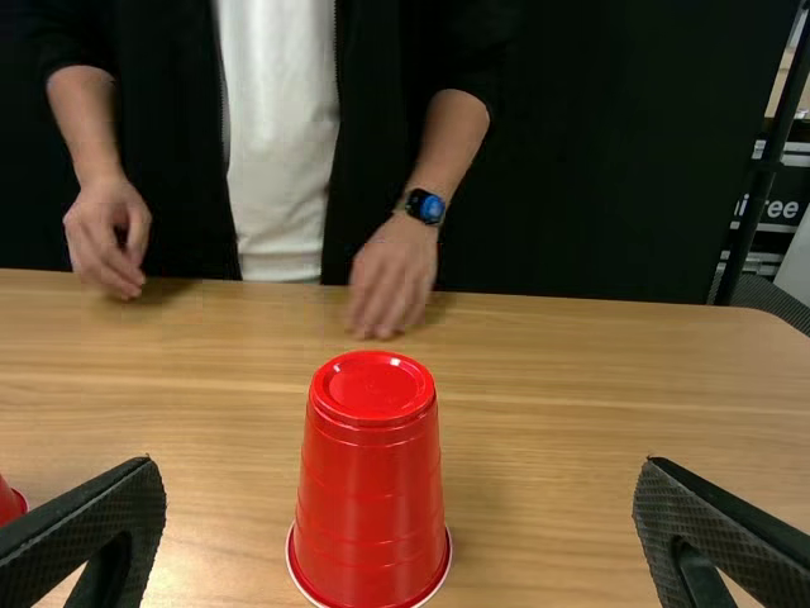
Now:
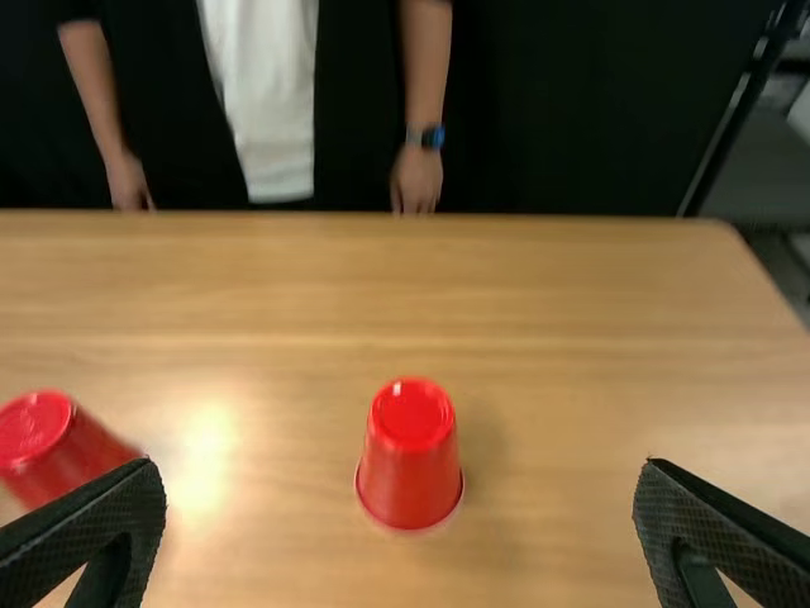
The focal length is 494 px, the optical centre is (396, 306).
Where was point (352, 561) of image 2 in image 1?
out of view
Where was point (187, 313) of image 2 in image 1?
[143, 357]
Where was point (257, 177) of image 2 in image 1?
[252, 246]
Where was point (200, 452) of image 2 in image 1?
hidden
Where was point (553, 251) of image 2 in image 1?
[575, 323]
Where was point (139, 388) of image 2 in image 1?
[54, 427]
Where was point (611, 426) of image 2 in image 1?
hidden
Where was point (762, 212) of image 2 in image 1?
hidden
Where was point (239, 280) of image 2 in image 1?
[213, 332]
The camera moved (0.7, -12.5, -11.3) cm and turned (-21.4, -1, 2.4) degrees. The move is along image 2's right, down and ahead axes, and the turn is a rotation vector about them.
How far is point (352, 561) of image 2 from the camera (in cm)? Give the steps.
In image 1: out of view, so can't triangulate
Depth ≈ 39.3 cm
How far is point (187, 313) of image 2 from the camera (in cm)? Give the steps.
In image 1: (143, 357)
Lens distortion: small
With the camera's turn undone = (143, 357) rotated by (21.4, 1, -2.4) degrees = (145, 180)
Disparity in y = 180 − 313 = -133 px
Pixels from centre = 180 − 306 = -126 px
Depth = (focal length × move down − pixels from centre × move ahead) ÷ disparity = (494 × (-12.5) − (-126) × (-11.3)) ÷ (-133) = (-6175 − 1423.8) ÷ (-133) = -7598.8 ÷ (-133) = 57.1 cm
